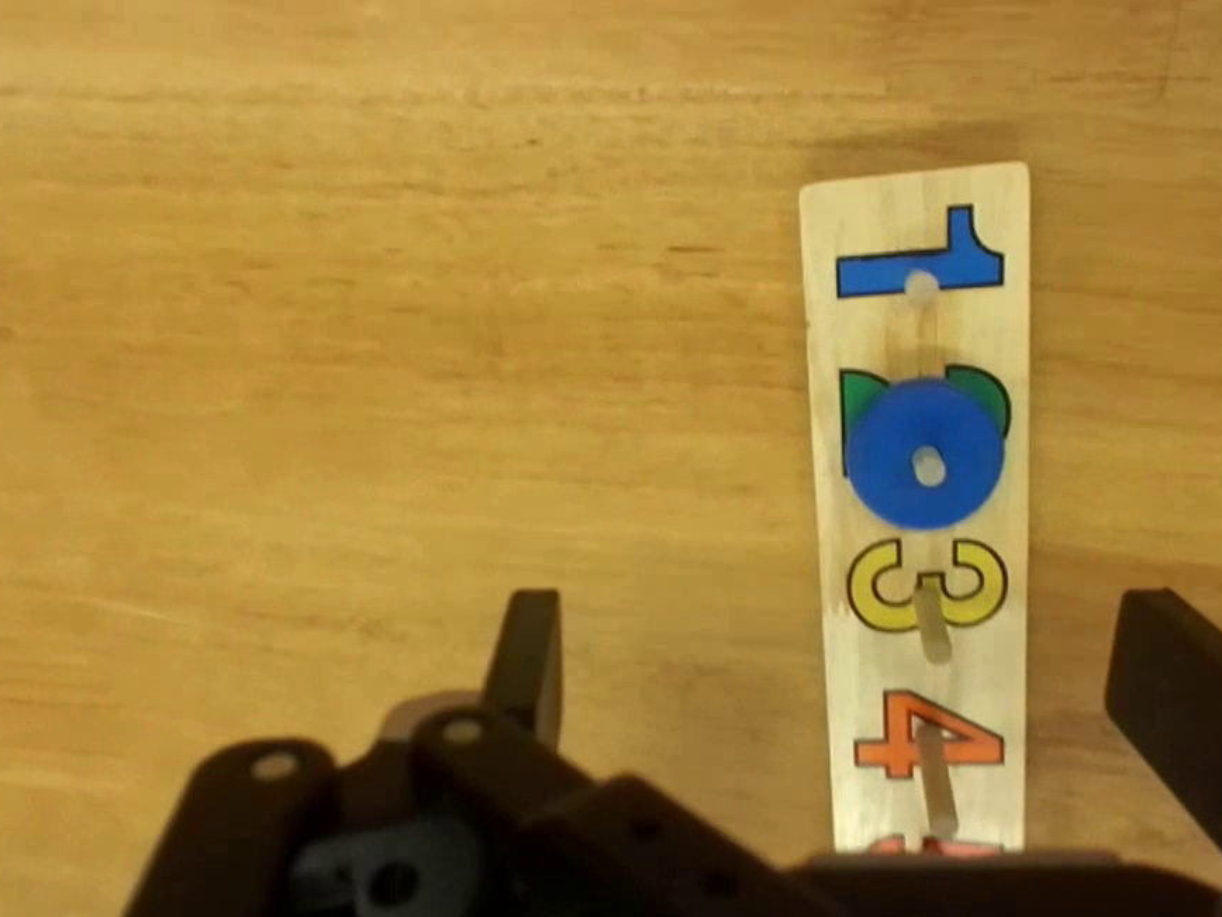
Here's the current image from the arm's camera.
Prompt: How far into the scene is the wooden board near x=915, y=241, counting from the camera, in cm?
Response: 25.1 cm.

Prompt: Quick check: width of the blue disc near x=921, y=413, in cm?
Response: 3.7 cm.

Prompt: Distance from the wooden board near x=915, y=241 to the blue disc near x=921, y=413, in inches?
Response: 1.6 in.

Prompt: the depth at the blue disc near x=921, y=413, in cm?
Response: 25.5 cm.

